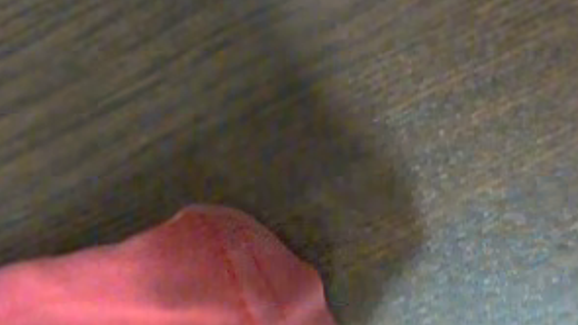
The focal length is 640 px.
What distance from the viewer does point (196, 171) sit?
12.9 cm

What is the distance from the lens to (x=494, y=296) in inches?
5.07

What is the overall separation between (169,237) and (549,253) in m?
0.078

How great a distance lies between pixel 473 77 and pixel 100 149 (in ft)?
0.253

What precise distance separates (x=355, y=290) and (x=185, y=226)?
3.6cm

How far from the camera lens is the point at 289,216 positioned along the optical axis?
5.08 inches

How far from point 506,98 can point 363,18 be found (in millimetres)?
34

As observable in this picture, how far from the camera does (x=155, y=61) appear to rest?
0.130 m

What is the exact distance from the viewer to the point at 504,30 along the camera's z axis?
5.11 inches

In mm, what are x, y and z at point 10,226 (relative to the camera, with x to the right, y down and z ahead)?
(-54, 12, 129)

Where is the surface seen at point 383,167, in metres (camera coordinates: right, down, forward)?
(0.020, 0.001, 0.129)

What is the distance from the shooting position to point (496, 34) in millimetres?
130

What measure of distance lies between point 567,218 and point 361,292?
4.6cm

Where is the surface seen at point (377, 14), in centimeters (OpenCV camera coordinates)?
(1.8, -3.1, 13.0)

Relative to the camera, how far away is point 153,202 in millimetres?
129

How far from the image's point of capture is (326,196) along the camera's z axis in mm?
129

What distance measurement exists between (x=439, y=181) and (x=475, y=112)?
0.64 inches

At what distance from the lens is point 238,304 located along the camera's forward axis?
0.127m
